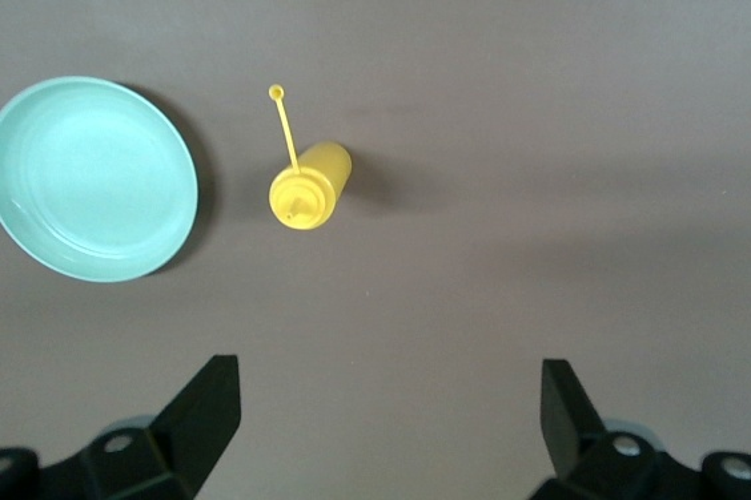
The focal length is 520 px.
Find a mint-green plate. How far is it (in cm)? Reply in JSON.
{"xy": [99, 184], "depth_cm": 50.8}
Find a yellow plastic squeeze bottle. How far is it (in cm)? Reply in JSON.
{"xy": [306, 190], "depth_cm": 36.3}
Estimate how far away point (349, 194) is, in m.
0.518
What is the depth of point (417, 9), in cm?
48.2
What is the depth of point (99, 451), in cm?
10.1
